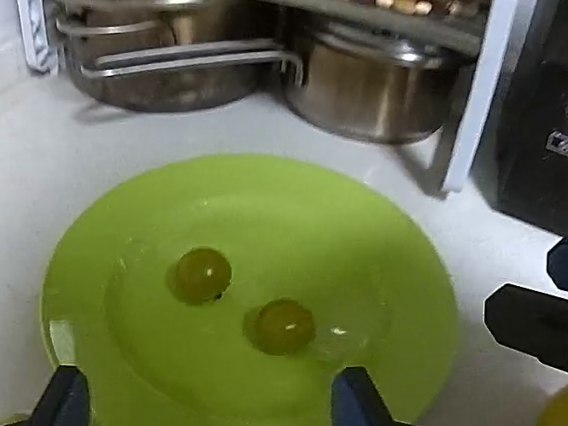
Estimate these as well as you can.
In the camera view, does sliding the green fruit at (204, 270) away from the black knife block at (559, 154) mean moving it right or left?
left
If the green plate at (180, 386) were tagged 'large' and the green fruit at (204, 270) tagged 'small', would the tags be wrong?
no
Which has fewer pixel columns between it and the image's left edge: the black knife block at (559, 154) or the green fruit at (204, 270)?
the green fruit
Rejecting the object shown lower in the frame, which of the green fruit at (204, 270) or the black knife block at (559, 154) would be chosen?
the black knife block
